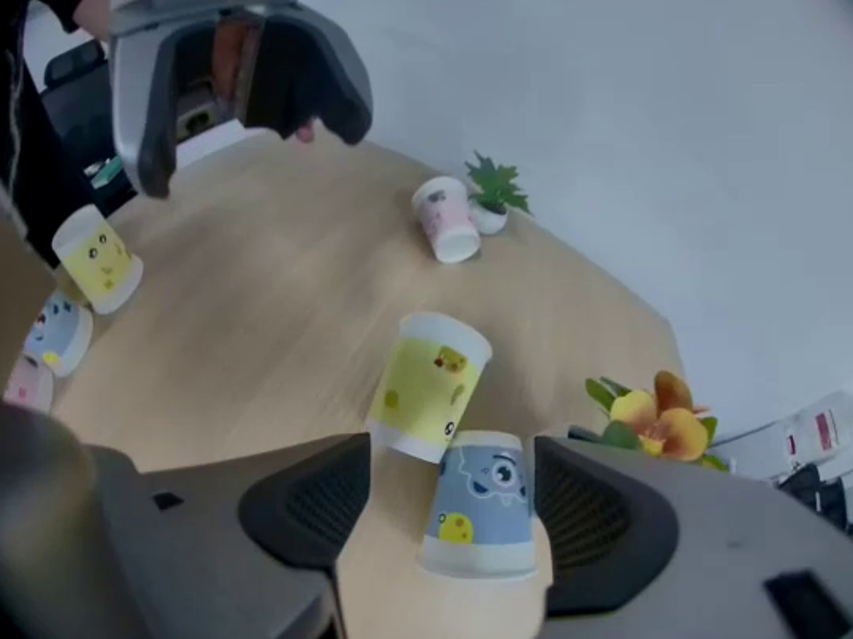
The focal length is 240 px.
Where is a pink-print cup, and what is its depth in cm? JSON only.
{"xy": [440, 209], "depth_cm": 25.5}
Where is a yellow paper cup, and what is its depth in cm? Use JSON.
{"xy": [437, 361], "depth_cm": 14.6}
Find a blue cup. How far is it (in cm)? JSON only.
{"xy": [478, 532], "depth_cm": 10.1}
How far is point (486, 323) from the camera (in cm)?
26.3
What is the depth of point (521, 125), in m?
0.358
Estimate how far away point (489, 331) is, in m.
0.258
